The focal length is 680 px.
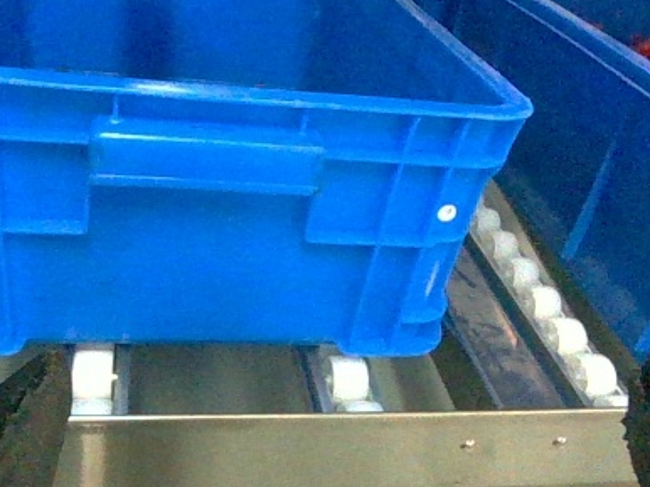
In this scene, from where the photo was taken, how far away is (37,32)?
2.084 feet

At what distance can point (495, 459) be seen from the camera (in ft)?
1.297

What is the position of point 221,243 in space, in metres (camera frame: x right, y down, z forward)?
(-0.053, 0.000, 0.338)

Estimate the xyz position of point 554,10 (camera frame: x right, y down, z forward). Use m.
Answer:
(0.184, -0.188, 0.555)

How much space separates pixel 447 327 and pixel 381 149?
0.156 m

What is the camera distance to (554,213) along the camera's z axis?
571 millimetres

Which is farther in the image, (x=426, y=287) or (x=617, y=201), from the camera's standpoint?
(x=617, y=201)

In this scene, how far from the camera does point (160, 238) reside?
327 millimetres

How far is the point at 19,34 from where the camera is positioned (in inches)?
23.40

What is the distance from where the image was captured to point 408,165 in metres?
0.334

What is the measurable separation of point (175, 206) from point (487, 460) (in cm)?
22.8

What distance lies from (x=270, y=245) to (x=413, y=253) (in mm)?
80

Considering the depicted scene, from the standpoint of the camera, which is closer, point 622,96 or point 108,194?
point 108,194

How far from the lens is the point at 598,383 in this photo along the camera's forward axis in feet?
1.453

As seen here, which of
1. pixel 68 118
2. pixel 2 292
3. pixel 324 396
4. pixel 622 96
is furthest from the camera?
pixel 622 96

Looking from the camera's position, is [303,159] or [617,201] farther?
[617,201]

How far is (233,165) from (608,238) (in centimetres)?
32.1

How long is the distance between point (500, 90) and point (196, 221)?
17.2 cm

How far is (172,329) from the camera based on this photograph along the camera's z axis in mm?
368

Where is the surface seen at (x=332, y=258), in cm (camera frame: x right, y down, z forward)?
(0.3, 0.8, 36.1)

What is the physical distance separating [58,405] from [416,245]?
281 mm

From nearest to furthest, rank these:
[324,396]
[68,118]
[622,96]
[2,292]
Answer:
[68,118]
[2,292]
[324,396]
[622,96]

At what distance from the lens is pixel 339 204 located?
339 mm
